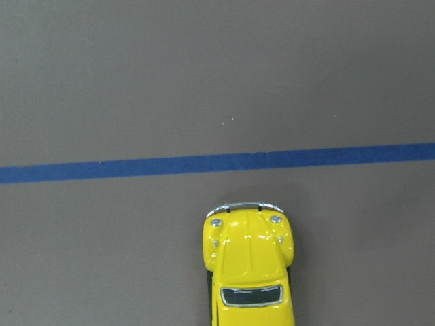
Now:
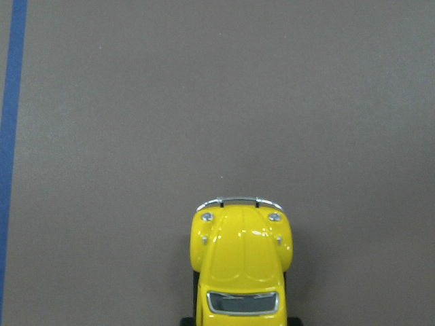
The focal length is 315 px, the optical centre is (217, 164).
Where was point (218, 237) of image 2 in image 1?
moved
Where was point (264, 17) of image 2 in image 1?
out of view
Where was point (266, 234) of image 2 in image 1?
moved
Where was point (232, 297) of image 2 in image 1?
moved
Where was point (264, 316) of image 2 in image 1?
moved
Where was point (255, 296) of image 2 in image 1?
moved
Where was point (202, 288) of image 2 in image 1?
moved
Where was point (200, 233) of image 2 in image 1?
moved
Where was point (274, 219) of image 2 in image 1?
moved
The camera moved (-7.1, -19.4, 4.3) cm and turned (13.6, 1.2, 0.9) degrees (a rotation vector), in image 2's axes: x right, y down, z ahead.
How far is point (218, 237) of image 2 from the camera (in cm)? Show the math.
Same point in image 1: it moved, so can't triangulate
Estimated depth ~ 13.1 cm
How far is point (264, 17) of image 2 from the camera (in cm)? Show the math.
Same point in image 1: out of view, so can't triangulate
Estimated depth ~ 21.9 cm
